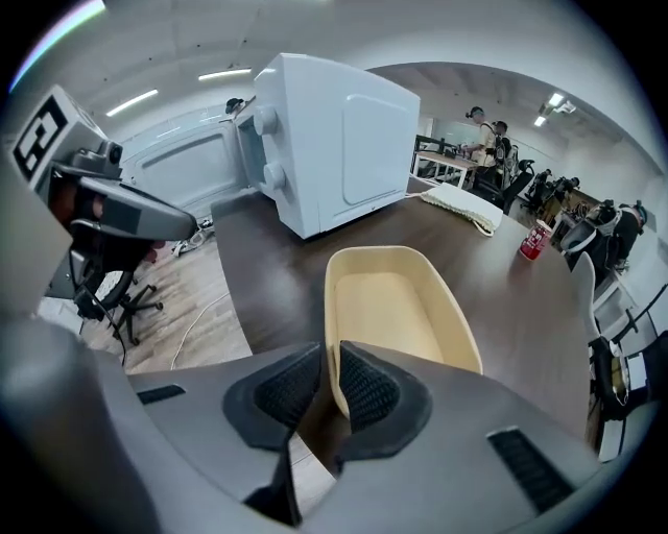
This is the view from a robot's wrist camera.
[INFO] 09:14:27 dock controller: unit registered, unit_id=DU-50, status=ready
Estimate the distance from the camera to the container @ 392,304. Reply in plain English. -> The camera is 6.3 in from the container @ 392,304.
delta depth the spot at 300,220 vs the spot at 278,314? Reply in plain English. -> 1.9 in more distance.
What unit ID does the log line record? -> The log line records the unit ID DU-50.
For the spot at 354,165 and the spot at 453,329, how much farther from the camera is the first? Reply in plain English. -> Something like 3.6 in.
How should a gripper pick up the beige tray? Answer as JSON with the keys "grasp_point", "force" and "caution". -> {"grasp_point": "the rim nearest the gripper", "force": "gentle but firm", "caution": "keep it level and lift slowly so it does not tip"}
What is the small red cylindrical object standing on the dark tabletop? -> It is a red drink can.
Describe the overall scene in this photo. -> A gripper reaches over a dark tabletop in a bright indoor workspace, with a beige tray in front of its jaws. A white box-shaped appliance with knobs, a folded pale cloth and a small red item are also on the table. People, chairs and equipment can be seen in the background.
